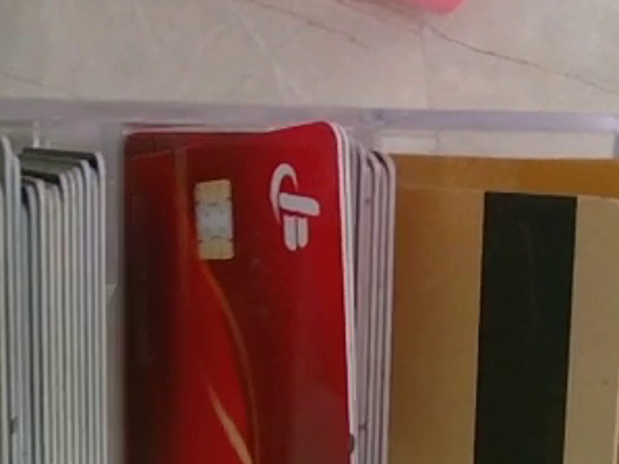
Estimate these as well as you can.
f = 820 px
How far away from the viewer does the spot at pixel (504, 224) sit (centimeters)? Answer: 10.1 centimeters
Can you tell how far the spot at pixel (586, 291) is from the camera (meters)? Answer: 0.096 meters
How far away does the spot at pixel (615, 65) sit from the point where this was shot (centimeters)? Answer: 16.7 centimeters
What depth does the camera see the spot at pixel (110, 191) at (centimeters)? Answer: 10.9 centimeters
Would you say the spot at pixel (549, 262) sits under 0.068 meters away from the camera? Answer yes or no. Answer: No
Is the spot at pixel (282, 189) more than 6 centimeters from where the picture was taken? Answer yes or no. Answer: Yes
